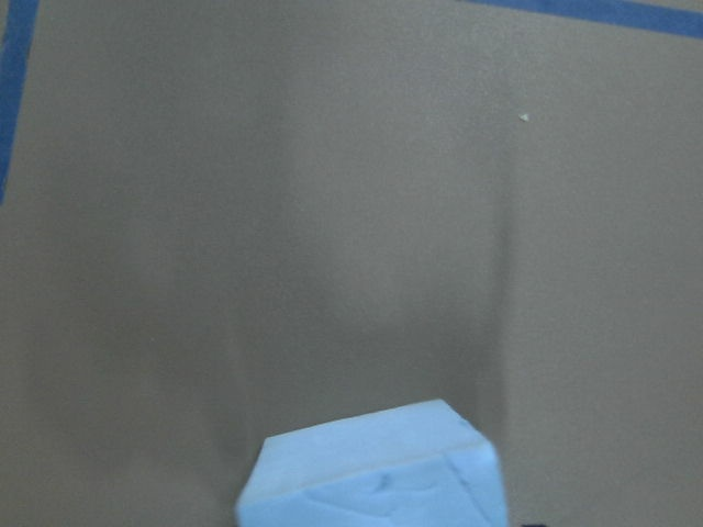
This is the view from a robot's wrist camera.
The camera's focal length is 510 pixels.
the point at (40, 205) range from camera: 173mm.
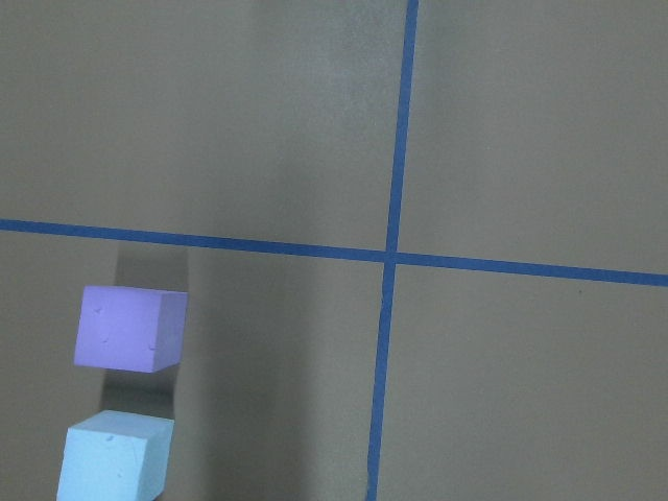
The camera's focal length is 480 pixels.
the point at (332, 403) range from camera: 415mm.
